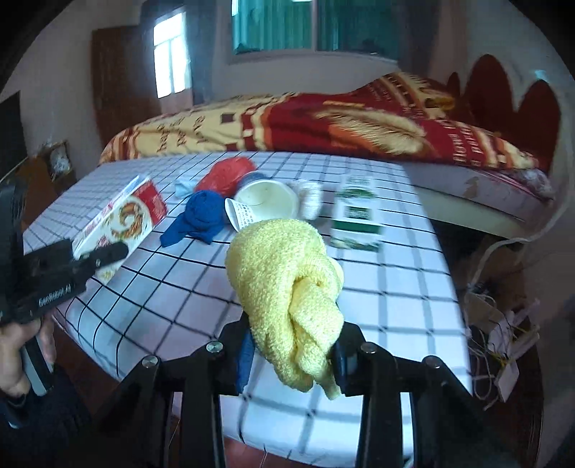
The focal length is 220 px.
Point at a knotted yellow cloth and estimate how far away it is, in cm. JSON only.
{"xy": [284, 278], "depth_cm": 8.6}
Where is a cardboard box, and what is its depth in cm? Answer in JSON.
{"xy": [356, 216], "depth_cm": 22.8}
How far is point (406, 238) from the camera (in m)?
0.253
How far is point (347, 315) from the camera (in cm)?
18.0
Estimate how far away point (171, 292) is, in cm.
20.7
